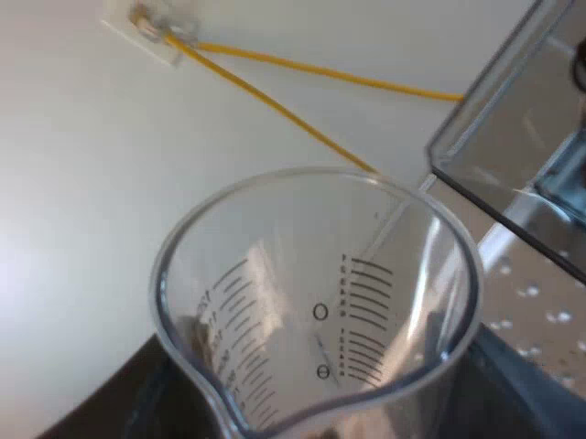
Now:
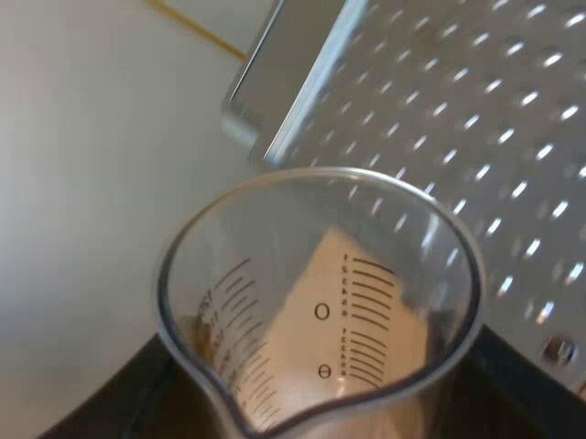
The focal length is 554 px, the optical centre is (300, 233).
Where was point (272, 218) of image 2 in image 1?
moved
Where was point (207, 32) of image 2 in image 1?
[350, 154]
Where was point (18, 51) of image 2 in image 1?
[173, 158]
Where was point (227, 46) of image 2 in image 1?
[368, 168]
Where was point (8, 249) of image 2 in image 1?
[132, 328]
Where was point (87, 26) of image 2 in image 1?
[238, 142]
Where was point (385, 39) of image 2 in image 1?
hidden
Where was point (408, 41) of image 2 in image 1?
hidden
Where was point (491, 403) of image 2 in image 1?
on the gripper
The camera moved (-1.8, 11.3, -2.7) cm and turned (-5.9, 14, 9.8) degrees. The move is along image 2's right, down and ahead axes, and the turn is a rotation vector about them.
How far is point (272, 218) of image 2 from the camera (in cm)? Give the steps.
Same point in image 1: it moved, so can't triangulate
Estimated depth ≈ 8.9 cm
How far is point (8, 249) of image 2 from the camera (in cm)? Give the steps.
Same point in image 1: (132, 328)
Lens distortion: small
Without the rotation = (132, 328) rotated by (5.9, -14, -9.8) degrees = (-10, 319)
Parallax in y = 319 - 249 = 70 px
Pixels from centre = 319 - 233 = 86 px
Depth = (focal length * move down - pixels from centre * move ahead) / parallax = (554 * 11.3 - 86 * (-2.7)) / 70 = (6260.2 - (-232.2)) / 70 = 6492.4 / 70 = 92.7 cm
